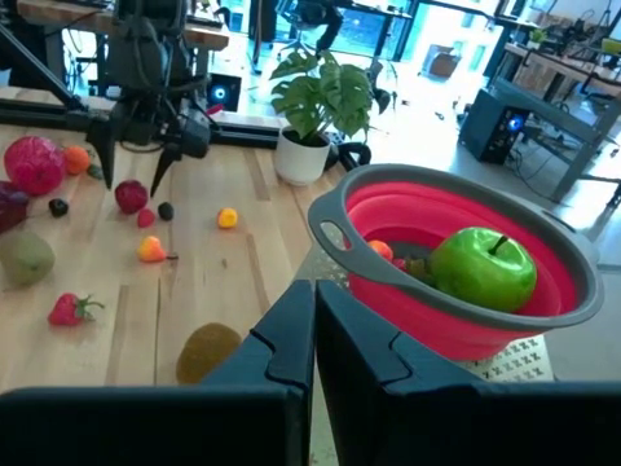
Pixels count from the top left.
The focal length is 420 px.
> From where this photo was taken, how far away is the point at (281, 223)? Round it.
0.66 m
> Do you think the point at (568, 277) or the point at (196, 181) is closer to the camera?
the point at (568, 277)
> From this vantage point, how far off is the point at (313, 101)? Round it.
0.65 m
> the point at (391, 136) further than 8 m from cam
no
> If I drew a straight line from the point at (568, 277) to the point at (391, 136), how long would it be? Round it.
3.35 m
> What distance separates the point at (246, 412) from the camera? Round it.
0.04 m
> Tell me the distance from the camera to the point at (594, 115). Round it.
3.33 m
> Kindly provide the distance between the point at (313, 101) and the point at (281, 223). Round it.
0.19 m
